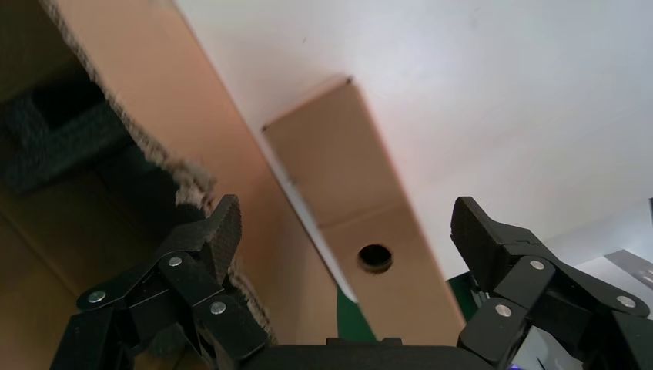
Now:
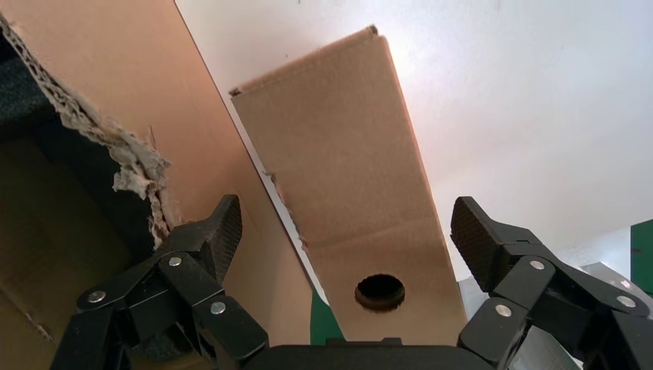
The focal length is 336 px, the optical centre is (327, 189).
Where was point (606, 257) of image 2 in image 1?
[631, 244]
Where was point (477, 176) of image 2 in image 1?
[474, 172]
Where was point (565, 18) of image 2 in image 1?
[533, 30]
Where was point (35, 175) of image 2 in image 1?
[97, 202]
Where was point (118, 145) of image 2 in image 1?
[180, 170]
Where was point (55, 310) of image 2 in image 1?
hidden
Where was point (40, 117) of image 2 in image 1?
[104, 154]
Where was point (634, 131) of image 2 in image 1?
[616, 120]
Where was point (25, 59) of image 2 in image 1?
[123, 119]
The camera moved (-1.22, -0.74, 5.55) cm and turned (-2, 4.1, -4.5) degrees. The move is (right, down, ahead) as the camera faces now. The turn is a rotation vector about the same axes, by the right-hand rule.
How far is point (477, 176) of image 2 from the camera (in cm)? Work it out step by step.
In image 1: (474, 172)
Lens distortion: small
Corrected for the turn = (474, 172) rotated by (2, -4.1, 4.5) degrees = (448, 171)
Shift in x = 448 - 477 = -29 px
Pixels from centre = 448 - 327 = 121 px
Depth = (focal length · move right - pixels from centre · move ahead) / shift = (336 · (-1.22) - 121 · 5.55) / (-29) = (-409.92 - 671.55) / (-29) = -1081.47 / (-29) = 37.3 cm
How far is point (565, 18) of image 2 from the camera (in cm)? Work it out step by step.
In image 1: (533, 30)
Lens distortion: small
Corrected for the turn = (533, 30) rotated by (2, -4.1, 4.5) degrees = (516, 38)
Shift in x = 516 - 565 = -49 px
Pixels from centre = 516 - 327 = 189 px
Depth = (focal length · move right - pixels from centre · move ahead) / shift = (336 · (-1.22) - 189 · 5.55) / (-49) = (-409.92 - 1048.95) / (-49) = -1458.87 / (-49) = 29.8 cm
